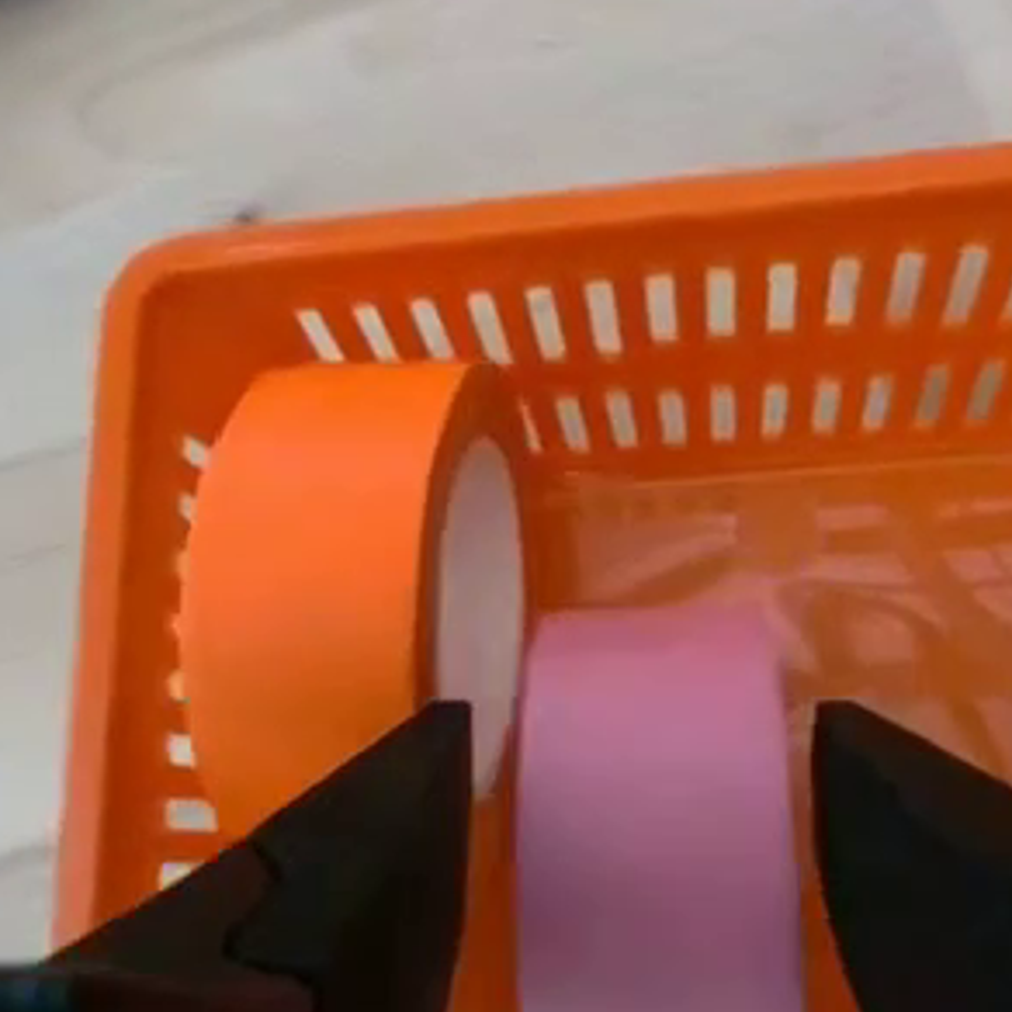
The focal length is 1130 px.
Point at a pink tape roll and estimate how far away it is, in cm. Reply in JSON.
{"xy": [656, 868], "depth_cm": 9.7}
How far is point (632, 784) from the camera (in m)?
0.100
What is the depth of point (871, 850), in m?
0.089
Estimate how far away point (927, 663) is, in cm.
15.6
